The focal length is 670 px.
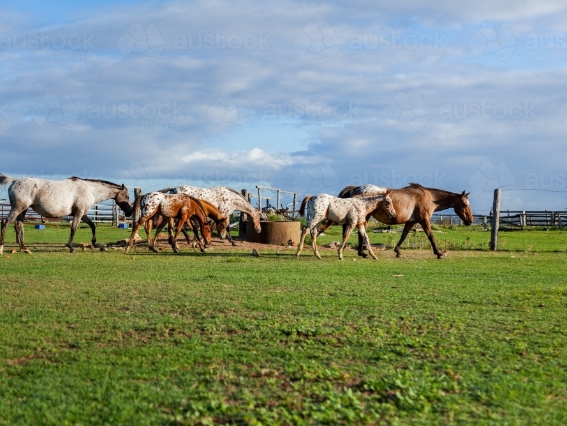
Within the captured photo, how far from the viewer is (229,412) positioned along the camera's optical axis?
4145mm

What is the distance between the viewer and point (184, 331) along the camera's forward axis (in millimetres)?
6649

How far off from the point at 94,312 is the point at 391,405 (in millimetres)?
4457

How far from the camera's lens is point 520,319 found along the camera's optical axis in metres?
7.71

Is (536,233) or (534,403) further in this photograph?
(536,233)

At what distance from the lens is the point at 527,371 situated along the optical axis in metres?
5.28

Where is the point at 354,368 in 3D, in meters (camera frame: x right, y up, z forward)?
(0.56, -1.23, 5.30)

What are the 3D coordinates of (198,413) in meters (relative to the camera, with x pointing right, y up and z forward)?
(-0.52, -1.21, 4.06)

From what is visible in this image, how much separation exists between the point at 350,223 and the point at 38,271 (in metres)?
8.46

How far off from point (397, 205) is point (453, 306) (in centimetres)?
1085

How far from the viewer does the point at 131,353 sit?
18.6ft

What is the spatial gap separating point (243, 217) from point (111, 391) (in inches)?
837

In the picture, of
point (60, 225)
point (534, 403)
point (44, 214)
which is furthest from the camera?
point (60, 225)

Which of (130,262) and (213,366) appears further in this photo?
(130,262)

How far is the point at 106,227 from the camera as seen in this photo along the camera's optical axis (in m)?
38.5

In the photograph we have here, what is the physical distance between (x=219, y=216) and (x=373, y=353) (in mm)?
15921

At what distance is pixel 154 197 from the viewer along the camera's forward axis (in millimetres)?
19082

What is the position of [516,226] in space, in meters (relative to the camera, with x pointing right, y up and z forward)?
(15.72, -0.91, 45.47)

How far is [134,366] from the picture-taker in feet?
17.2

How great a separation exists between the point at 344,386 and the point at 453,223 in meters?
52.3

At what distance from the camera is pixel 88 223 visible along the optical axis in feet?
63.7

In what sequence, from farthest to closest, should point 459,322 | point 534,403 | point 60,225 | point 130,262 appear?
1. point 60,225
2. point 130,262
3. point 459,322
4. point 534,403

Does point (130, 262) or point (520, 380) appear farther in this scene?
point (130, 262)
